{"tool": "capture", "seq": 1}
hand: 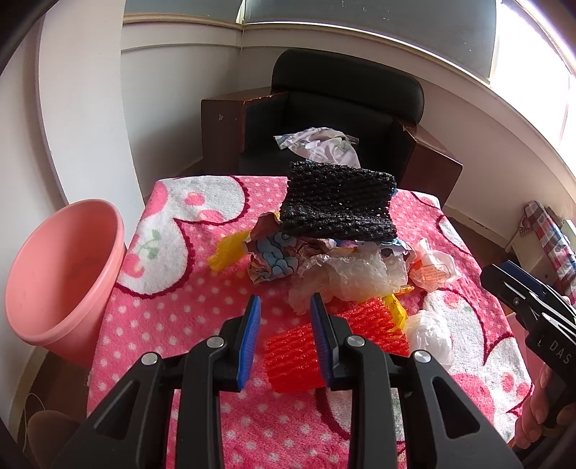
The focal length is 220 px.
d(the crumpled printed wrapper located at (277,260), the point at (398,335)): 4.4 inches
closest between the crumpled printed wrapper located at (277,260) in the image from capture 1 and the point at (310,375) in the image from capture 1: the point at (310,375) in the image from capture 1
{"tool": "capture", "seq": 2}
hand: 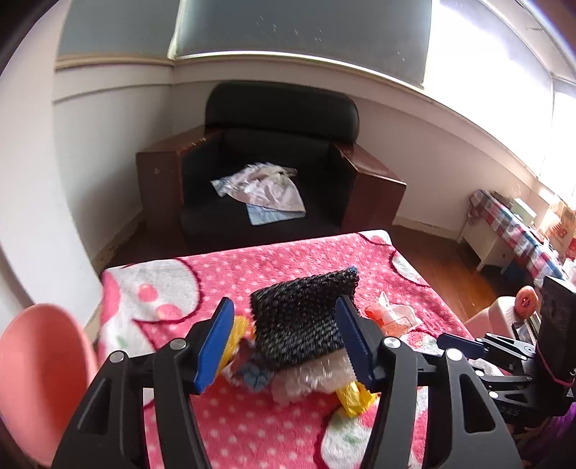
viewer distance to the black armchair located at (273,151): 40.3 inches
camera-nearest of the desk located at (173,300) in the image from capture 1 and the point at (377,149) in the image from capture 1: the desk located at (173,300) in the image from capture 1
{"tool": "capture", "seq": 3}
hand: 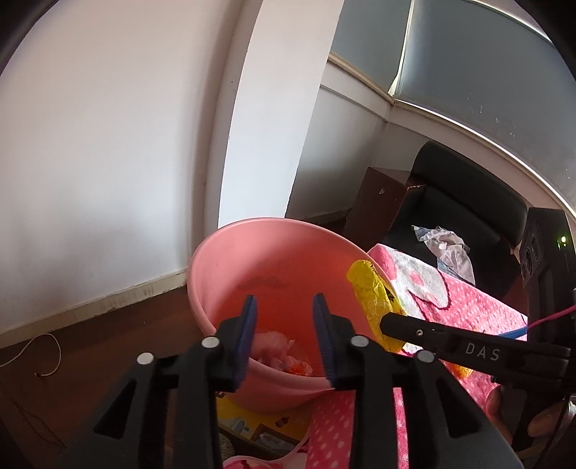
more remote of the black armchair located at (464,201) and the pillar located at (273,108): the black armchair
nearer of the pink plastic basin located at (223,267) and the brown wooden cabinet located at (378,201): the pink plastic basin
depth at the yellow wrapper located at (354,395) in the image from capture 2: 6.9 inches
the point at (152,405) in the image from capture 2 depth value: 5.7 inches
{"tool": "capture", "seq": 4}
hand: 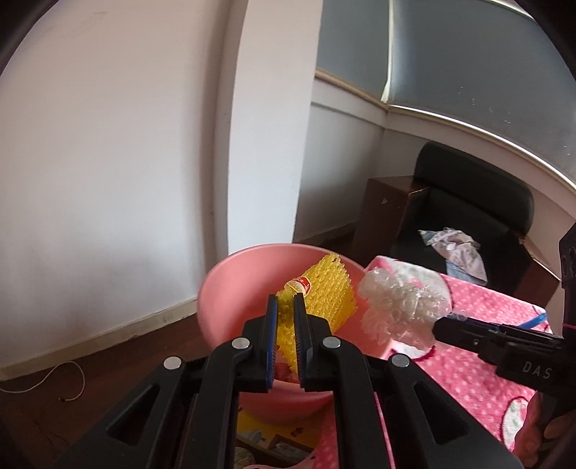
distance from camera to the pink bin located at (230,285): 11.7 inches
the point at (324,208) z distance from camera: 52.0 inches
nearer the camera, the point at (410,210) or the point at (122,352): the point at (122,352)
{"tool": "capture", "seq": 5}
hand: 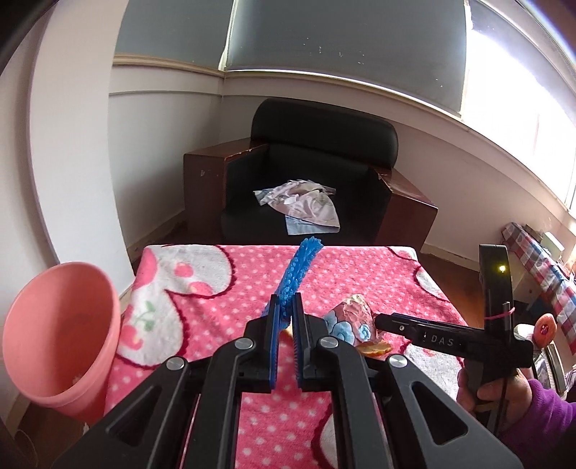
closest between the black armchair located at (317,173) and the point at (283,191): the point at (283,191)
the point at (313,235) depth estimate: 28.9 inches
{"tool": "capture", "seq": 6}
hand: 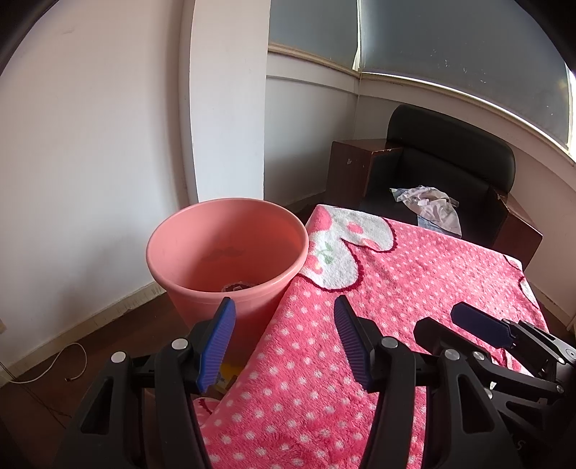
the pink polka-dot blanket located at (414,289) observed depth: 10.6 inches
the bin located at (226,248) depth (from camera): 16.7 inches
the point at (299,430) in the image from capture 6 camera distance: 5.1 inches
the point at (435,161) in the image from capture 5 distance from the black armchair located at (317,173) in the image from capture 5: 31.3 inches
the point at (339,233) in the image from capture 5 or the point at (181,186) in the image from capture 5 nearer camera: the point at (339,233) in the image from capture 5
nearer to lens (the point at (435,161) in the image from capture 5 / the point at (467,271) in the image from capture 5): the point at (435,161) in the image from capture 5
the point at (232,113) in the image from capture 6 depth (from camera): 23.5 inches
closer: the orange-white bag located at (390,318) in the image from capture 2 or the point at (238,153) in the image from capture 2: the orange-white bag located at (390,318) in the image from capture 2
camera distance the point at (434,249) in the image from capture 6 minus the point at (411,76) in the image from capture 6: -23.7 inches
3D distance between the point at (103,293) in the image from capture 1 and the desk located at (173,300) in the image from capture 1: 3.0 inches
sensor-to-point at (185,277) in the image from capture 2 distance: 11.2 inches
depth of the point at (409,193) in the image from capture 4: 27.7 inches
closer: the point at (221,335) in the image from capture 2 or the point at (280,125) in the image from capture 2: the point at (221,335) in the image from capture 2
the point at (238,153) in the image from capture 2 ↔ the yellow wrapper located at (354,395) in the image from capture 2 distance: 42.2 inches
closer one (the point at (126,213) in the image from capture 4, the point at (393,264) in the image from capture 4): the point at (393,264) in the image from capture 4
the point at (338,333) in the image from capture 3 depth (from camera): 3.5 inches
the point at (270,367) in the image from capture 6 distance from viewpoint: 6.9 inches
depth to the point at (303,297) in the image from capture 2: 6.6 inches
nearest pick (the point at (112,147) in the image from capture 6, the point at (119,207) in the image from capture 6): the point at (112,147) in the image from capture 6
